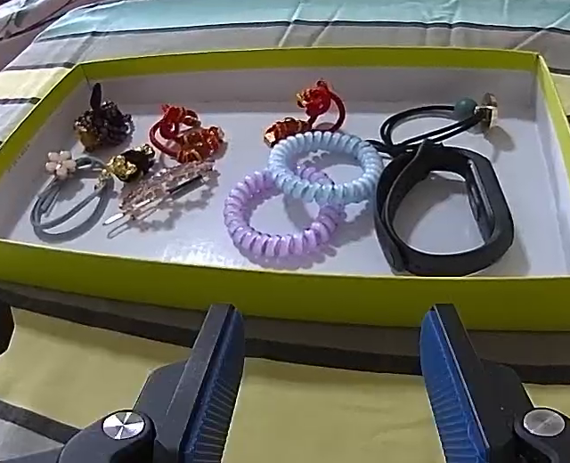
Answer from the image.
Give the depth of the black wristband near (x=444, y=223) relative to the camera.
Somewhere near 22.7 centimeters.
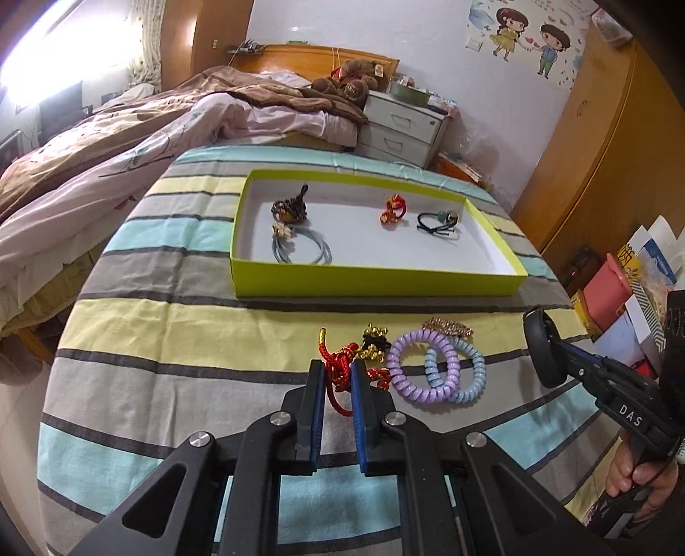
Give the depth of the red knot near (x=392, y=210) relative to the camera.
Somewhere near 27.8 centimeters.
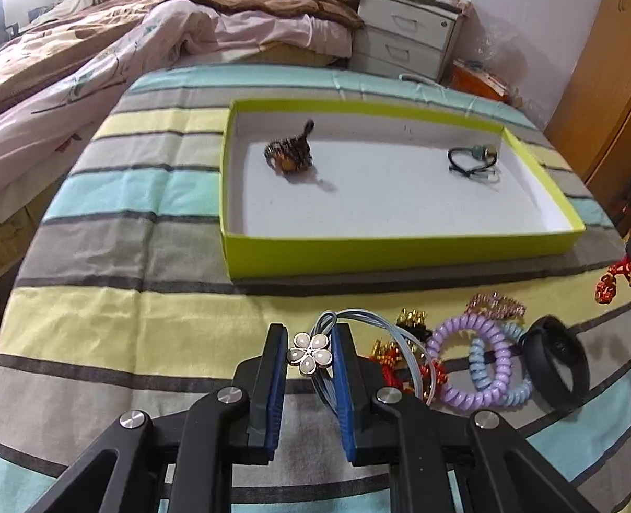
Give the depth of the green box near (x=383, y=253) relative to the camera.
Somewhere near 16.8 centimeters.
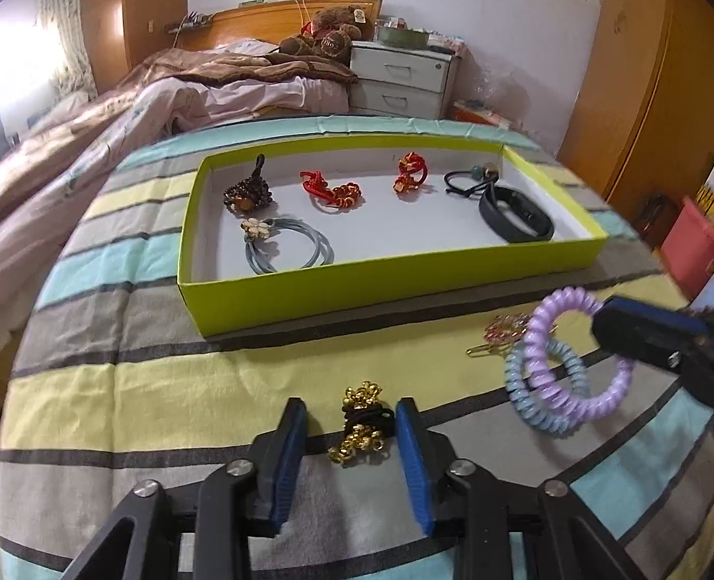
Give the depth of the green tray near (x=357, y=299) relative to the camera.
Somewhere near 15.3 centimeters.
